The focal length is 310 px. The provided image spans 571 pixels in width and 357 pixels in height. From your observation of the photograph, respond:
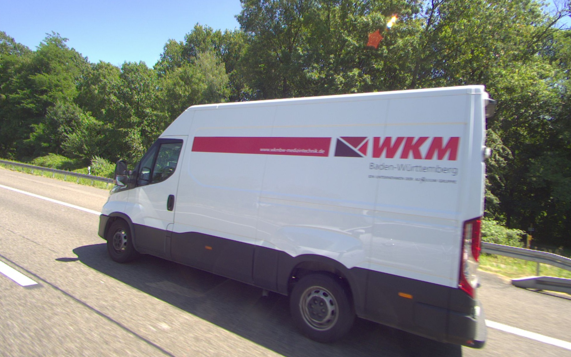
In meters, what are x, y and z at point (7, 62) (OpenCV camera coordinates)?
(-54.09, -21.63, 61.00)

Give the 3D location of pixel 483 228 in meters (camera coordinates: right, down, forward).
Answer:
(1.63, 0.40, 2.59)

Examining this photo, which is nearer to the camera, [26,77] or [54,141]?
[54,141]

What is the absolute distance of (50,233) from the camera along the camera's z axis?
6.29m

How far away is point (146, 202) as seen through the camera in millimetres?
4696

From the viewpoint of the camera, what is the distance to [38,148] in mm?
54853

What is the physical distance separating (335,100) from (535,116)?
5.86 feet

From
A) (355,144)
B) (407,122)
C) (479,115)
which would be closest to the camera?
(479,115)

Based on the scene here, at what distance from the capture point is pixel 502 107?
107 inches

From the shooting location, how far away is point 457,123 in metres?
2.85

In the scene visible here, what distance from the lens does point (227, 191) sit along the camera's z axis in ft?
13.0

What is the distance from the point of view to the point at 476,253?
257 cm

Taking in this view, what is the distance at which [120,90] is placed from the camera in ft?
147

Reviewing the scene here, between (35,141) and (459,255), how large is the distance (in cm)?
6890

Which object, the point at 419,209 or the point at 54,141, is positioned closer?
the point at 419,209

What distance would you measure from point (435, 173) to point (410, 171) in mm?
213

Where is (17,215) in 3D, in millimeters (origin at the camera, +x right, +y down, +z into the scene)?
(-6636, 886, 7661)

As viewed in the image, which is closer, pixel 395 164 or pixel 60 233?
pixel 395 164

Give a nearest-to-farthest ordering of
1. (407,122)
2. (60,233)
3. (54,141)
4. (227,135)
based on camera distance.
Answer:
(407,122)
(227,135)
(60,233)
(54,141)

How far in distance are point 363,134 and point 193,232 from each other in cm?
251

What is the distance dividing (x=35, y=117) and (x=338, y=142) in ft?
247

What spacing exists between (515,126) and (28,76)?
256ft

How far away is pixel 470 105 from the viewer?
9.30 feet
